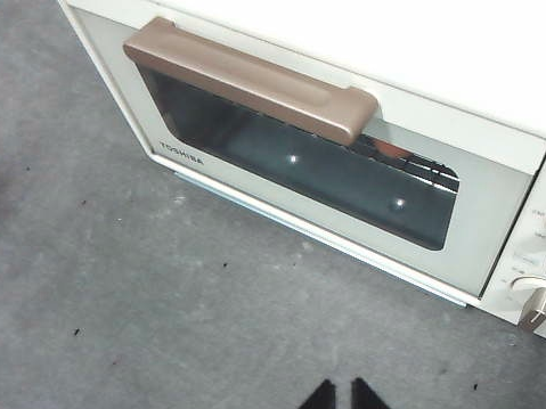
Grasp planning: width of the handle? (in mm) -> About 24 mm, judging by the image.
